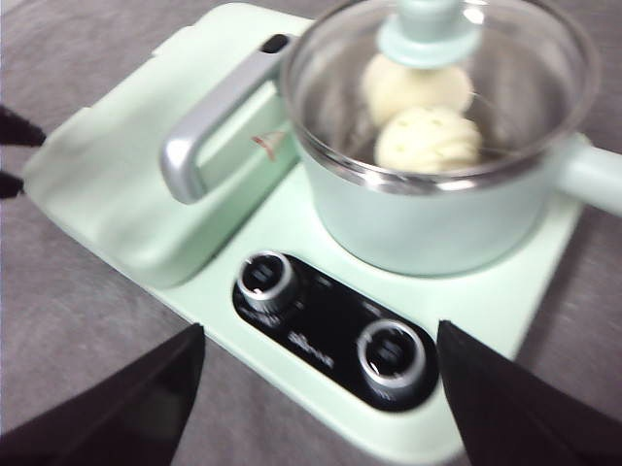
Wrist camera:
Q: The lidded small steamer at 428,217 — left of the gripper or not? Yes or no?
A: No.
